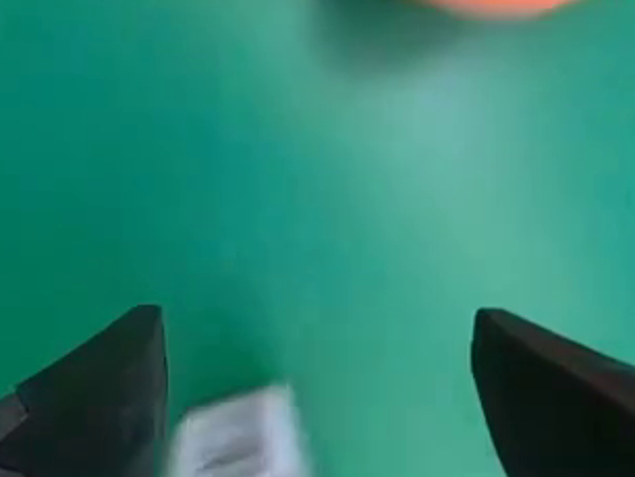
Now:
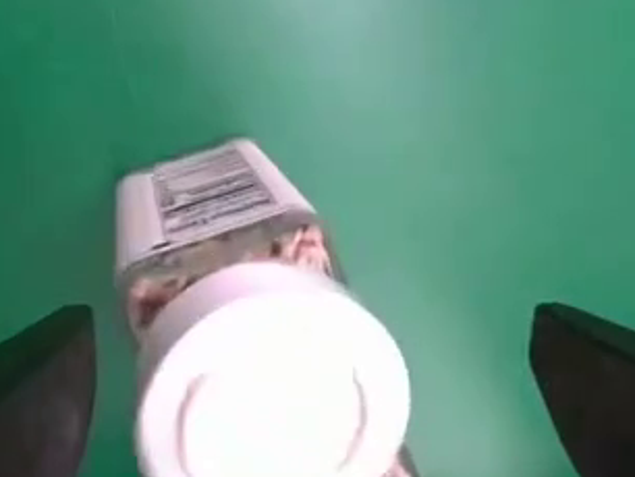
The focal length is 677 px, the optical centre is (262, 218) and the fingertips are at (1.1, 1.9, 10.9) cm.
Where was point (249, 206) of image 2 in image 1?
[247, 474]
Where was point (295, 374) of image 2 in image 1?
out of view
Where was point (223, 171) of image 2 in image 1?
[242, 429]
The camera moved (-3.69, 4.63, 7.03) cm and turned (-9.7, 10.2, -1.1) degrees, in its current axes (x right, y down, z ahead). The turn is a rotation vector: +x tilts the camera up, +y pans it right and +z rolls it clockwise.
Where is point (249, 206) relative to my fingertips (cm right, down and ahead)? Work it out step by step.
In image 1: (247, 474)
Lens distortion: small
Corrected for the turn = (247, 474) rotated by (9.7, -10.2, 1.1) degrees = (124, 352)
Disparity in y = 352 - 206 = 146 px
Pixels from centre = 352 - 218 = 134 px
Depth = (focal length · move down - pixels from centre · move ahead) / disparity = (677 · 4.63 - 134 · 7.03) / 146 = (3134.51 - 942.02) / 146 = 2192.49 / 146 = 15.0 cm
Right of the camera = (x - centre x) · depth / focal length = (249 - 262) · 15.0 / 677 = -0.3 cm
Down from the camera = (y - centre y) · depth / focal length = (206 - 218) · 15.0 / 677 = -0.3 cm
Offset = (right, down, depth) - fingertips = (-0.3, -0.3, 15.0) - (1.1, 1.9, 10.9) = (-1.4, -2.2, 4.1) cm
Would closing now pinch that exact spot? no
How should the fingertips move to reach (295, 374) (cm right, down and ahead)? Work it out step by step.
In image 1: out of view, so can't triangulate
Estimated depth ≈ 11.1 cm
Right of the camera = (x - centre x) · depth / focal length = (295 - 262) · 11.1 / 677 = 0.5 cm
Down from the camera = (y - centre y) · depth / focal length = (374 - 218) · 11.1 / 677 = 2.6 cm
Offset = (right, down, depth) - fingertips = (0.5, 2.6, 11.1) - (1.1, 1.9, 10.9) = (-0.6, 0.7, 0.2) cm
Would closing now pinch that exact spot? yes
